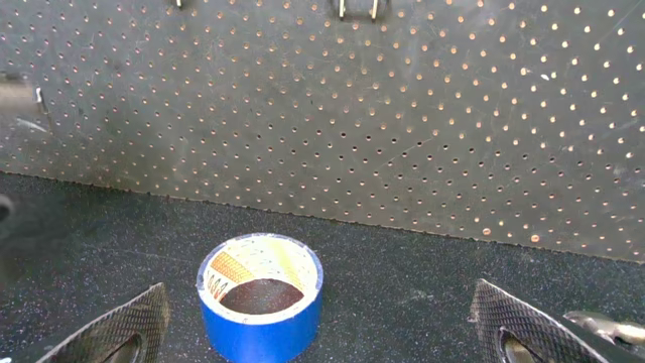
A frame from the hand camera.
Query: Find the displacement vector from the gripper fingertips to the tape roll, in millimeters, with components along the camera axes, x right, y forward, z up.
Result: -36, 111, -65
